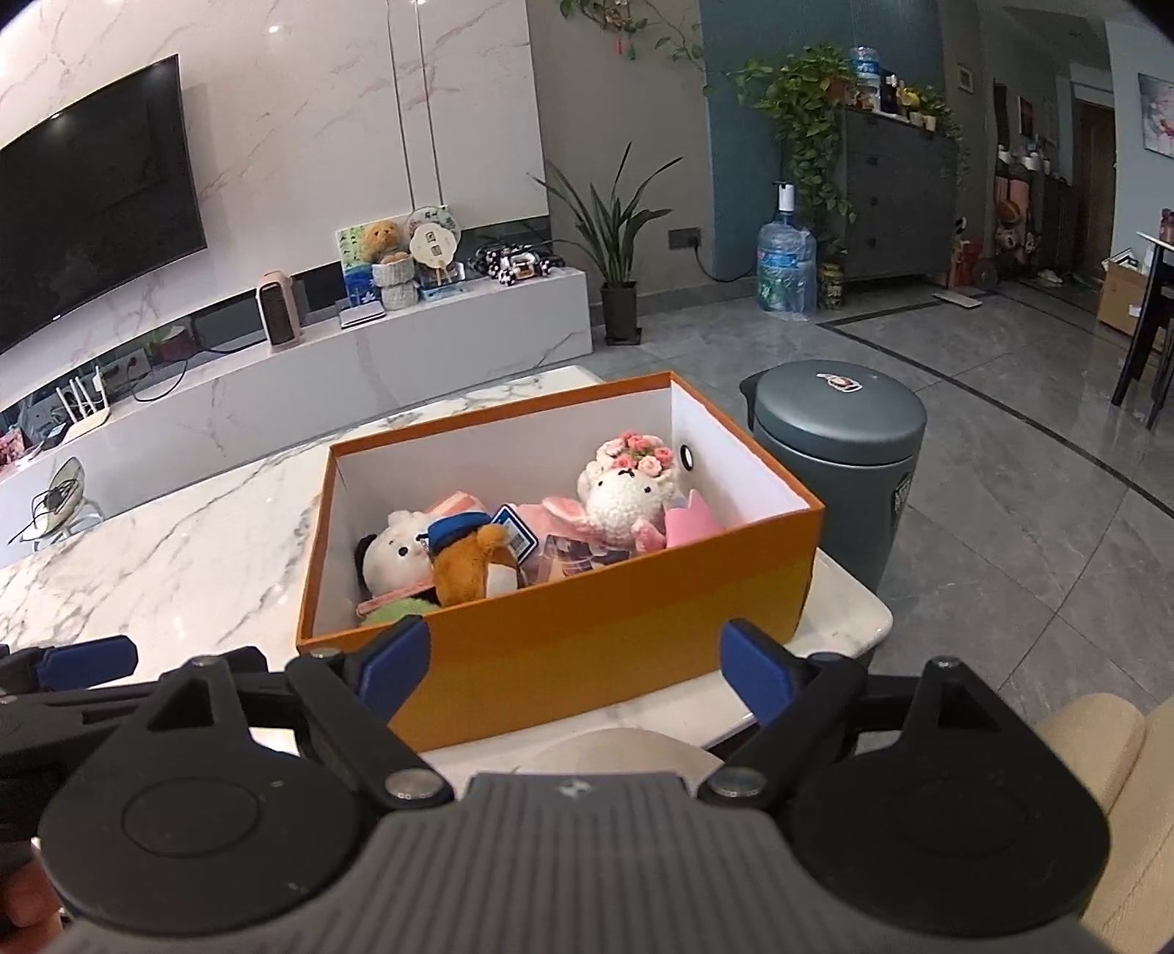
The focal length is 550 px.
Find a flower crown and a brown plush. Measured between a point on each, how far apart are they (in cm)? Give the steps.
Flower crown: at (637, 452), depth ~ 43.2 cm
Brown plush: at (462, 564), depth ~ 32.4 cm
Offset in the image plane ~ 13.9 cm
Depth offset = 43.2 - 32.4 = 10.8 cm
Distance = sqrt(offset in the image plane**2 + depth offset**2) = sqrt(13.9**2 + 10.8**2) = 17.6 cm
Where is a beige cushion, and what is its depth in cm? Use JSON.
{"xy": [609, 750], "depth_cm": 26.5}
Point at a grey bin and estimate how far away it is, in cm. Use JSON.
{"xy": [845, 428], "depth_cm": 60.4}
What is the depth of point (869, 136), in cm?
188.7
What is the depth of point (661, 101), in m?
1.789
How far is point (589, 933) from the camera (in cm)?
3.5
